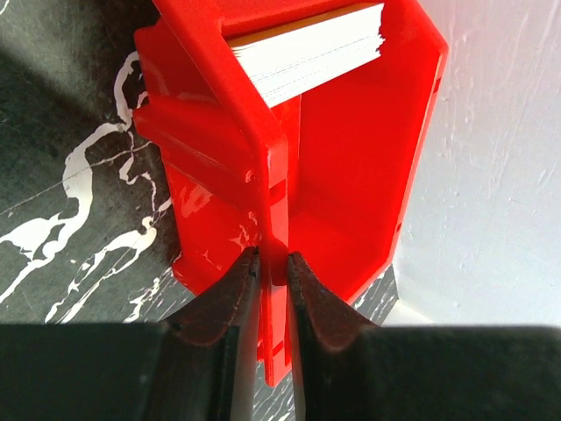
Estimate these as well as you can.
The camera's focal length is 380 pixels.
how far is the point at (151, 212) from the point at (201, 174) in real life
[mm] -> 59mm
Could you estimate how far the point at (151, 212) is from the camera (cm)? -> 18.3cm
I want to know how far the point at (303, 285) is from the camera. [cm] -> 10.5cm
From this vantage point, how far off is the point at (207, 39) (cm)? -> 9.7cm
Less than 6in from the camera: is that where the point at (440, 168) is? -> no
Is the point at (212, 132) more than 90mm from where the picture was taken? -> yes
